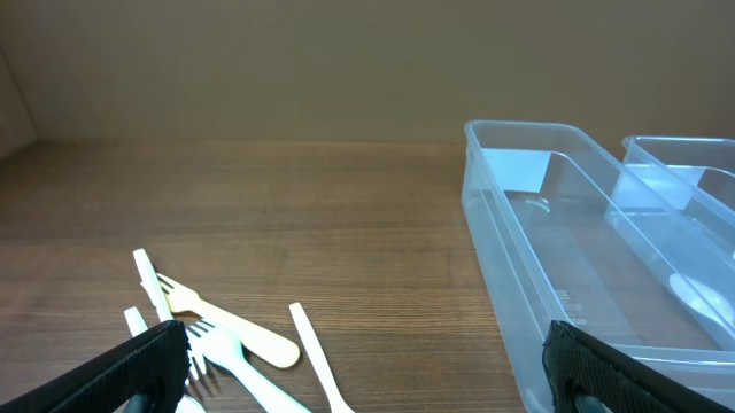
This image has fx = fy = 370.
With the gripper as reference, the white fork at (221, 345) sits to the left.
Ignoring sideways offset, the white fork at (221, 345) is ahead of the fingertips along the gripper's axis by 12.5 cm.
